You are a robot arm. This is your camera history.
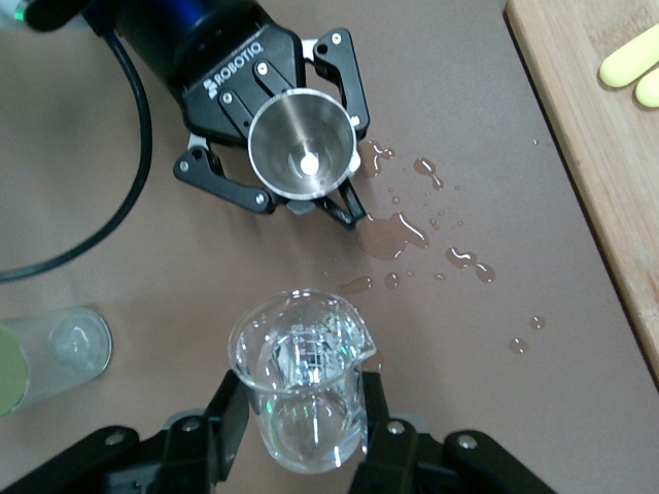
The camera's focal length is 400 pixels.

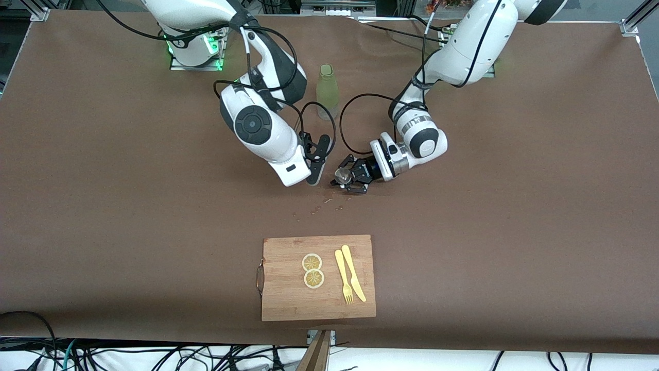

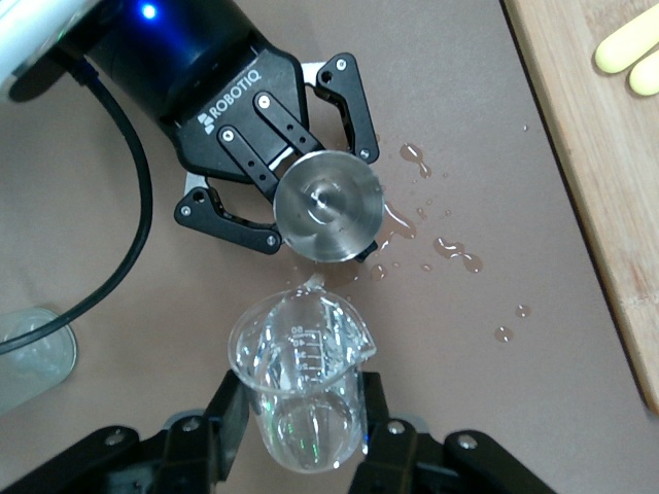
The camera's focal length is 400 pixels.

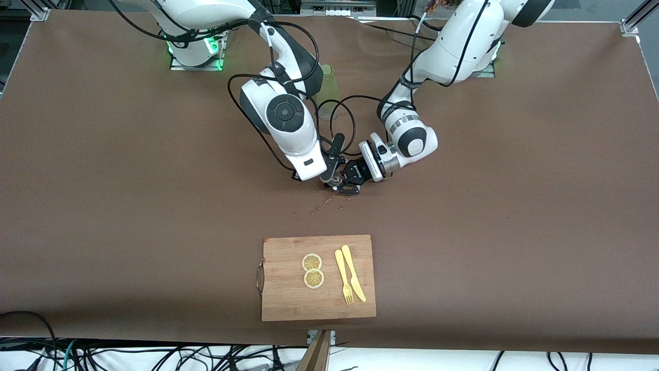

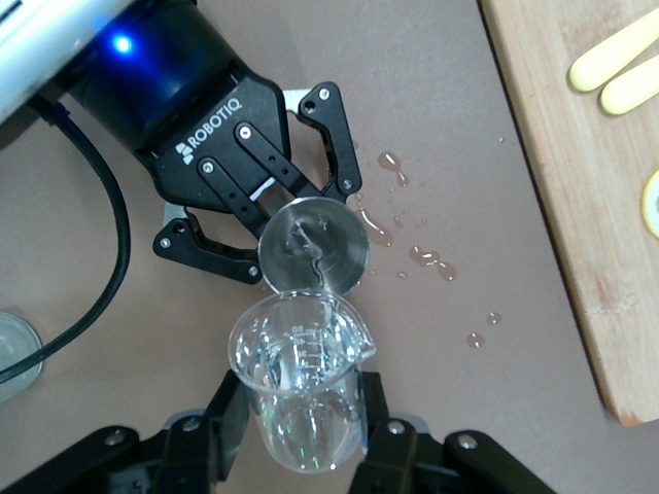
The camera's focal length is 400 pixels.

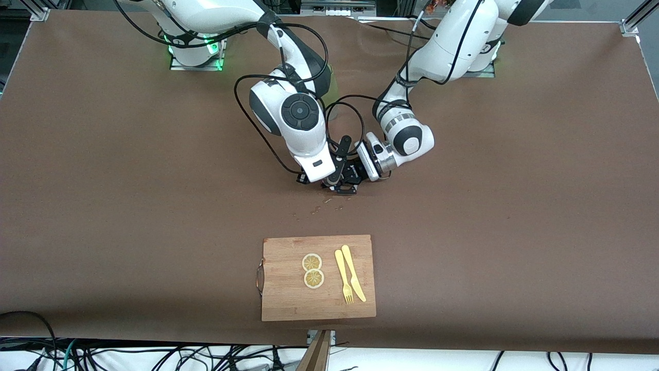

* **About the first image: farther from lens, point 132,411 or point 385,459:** Point 132,411
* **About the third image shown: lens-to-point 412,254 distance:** 29.5 cm
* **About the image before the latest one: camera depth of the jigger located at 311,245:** 16.4 cm
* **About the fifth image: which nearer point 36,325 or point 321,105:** Point 321,105
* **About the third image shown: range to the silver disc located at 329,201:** 13.5 cm
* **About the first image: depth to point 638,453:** 27.3 cm
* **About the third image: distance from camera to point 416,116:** 28.3 cm
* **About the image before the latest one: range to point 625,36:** 24.3 cm
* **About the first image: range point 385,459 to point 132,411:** 34.5 cm
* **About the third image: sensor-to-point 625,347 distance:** 28.2 cm
